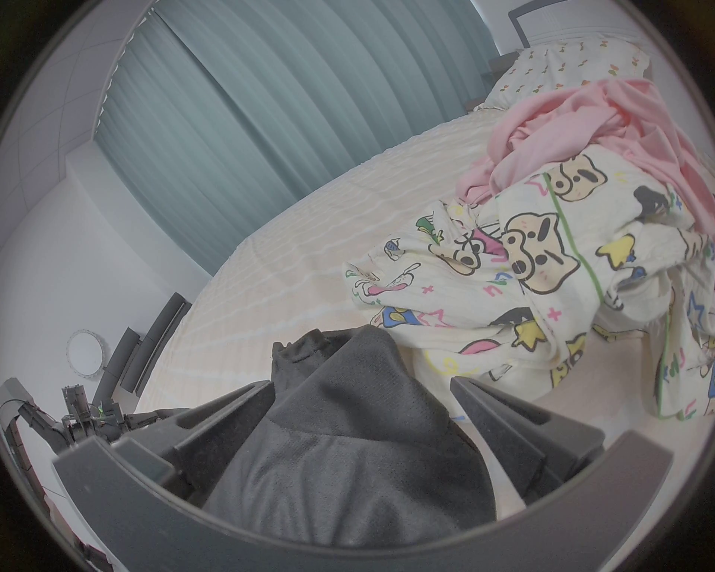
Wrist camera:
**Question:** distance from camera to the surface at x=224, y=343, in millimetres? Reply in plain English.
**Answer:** Approximately 327 mm.

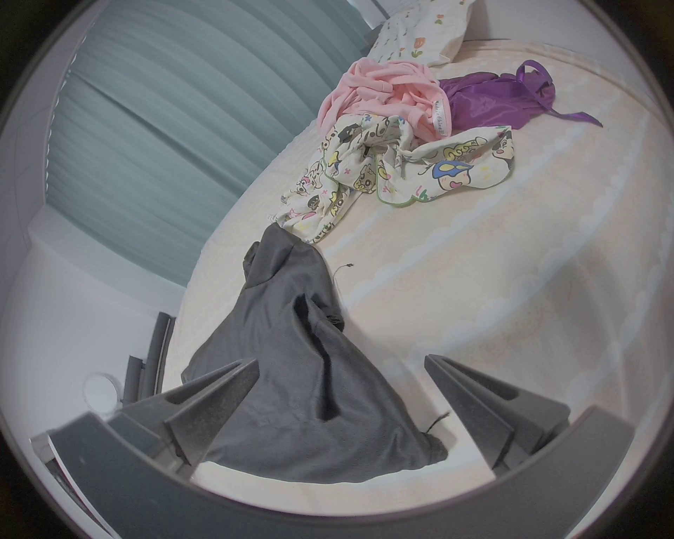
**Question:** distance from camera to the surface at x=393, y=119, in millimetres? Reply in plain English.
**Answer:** Approximately 158 mm.

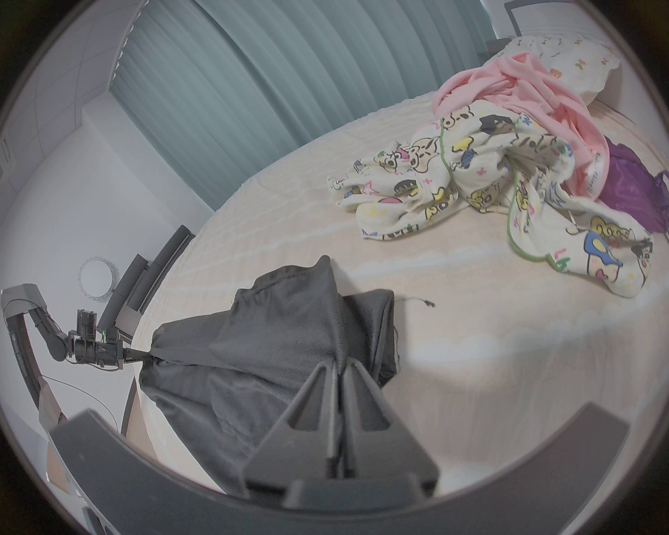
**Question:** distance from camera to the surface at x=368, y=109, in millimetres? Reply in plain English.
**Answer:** Approximately 980 mm.

